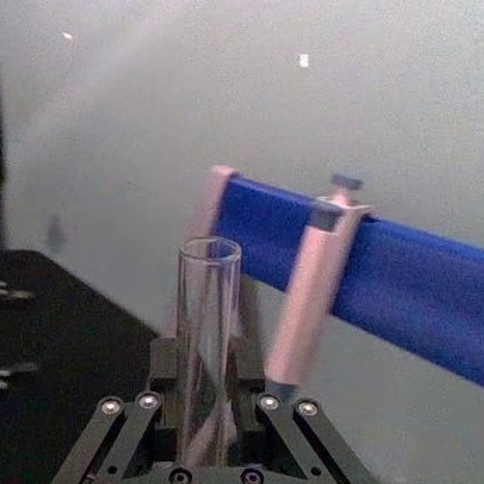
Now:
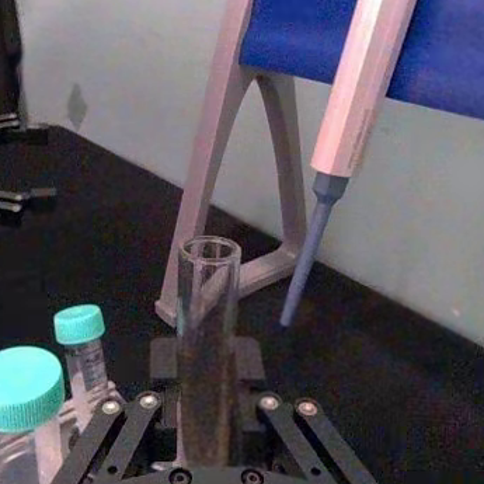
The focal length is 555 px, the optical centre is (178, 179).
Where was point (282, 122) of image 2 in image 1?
[246, 298]
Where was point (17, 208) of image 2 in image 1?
[2, 384]
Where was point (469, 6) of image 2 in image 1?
[394, 251]
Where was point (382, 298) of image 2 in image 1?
hidden
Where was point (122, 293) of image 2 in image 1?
hidden
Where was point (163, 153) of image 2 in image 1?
[136, 294]
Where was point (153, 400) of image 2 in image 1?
on the gripper
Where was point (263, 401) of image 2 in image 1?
on the gripper
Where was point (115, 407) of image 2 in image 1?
on the gripper
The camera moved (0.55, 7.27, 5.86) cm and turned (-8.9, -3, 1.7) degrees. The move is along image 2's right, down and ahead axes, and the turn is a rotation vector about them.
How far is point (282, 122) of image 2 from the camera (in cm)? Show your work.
In image 1: (246, 298)
Lens distortion: small
Without the rotation = (246, 298) rotated by (8.9, 3, -1.7) degrees = (276, 208)
Shift in y = 208 - 122 = 86 px
Pixels from centre = 208 - 179 = 29 px
Depth = (focal length * move down - pixels from centre * move ahead) / shift = (555 * 7.27 - 29 * 5.86) / 86 = (4034.85 - 169.94) / 86 = 3864.91 / 86 = 44.9 cm
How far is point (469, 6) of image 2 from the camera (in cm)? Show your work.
In image 1: (394, 251)
Lens distortion: small
Without the rotation = (394, 251) rotated by (8.9, 3, -1.7) degrees = (427, 158)
Shift in y = 158 - 6 = 152 px
Pixels from centre = 158 - 179 = -21 px
Depth = (focal length * move down - pixels from centre * move ahead) / shift = (555 * 7.27 - (-21) * 5.86) / 152 = (4034.85 - (-123.06)) / 152 = 4157.91 / 152 = 27.4 cm
